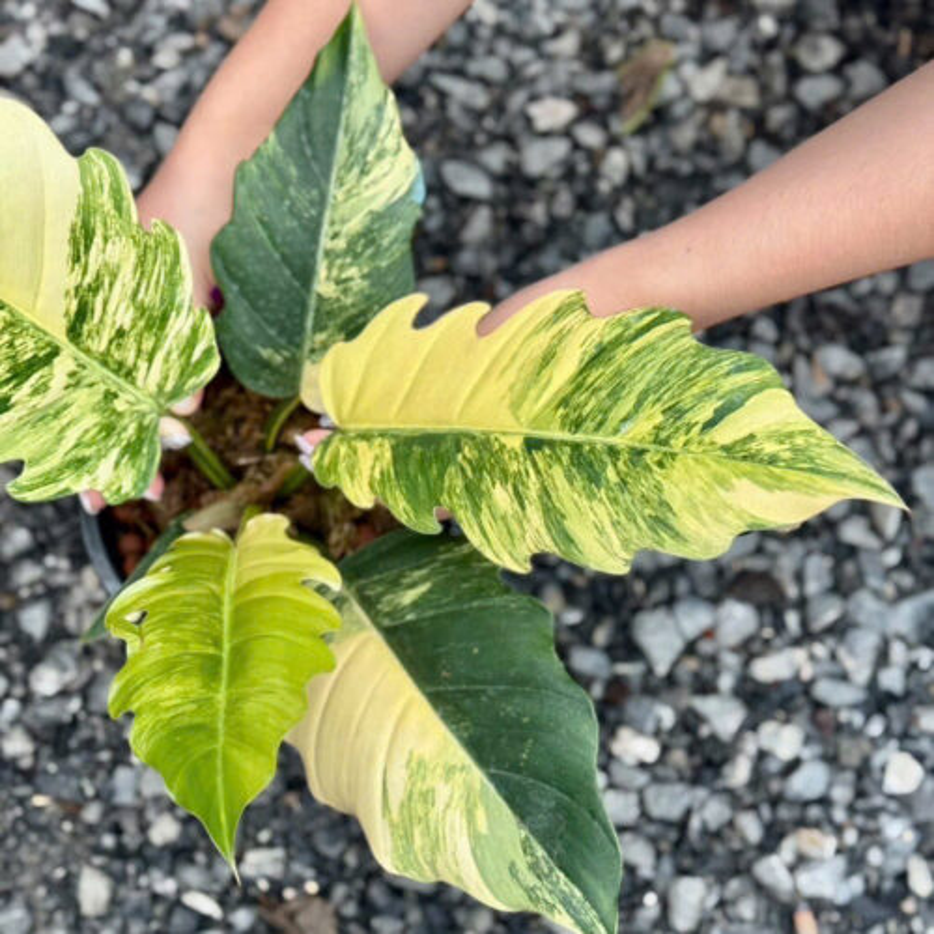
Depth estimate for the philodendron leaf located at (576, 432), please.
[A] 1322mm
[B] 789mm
[B]
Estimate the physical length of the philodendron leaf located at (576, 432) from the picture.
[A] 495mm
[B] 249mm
[B]
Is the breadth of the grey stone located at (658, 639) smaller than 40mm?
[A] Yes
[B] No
[A]
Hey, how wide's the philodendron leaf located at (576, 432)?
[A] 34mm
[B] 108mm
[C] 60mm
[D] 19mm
[B]
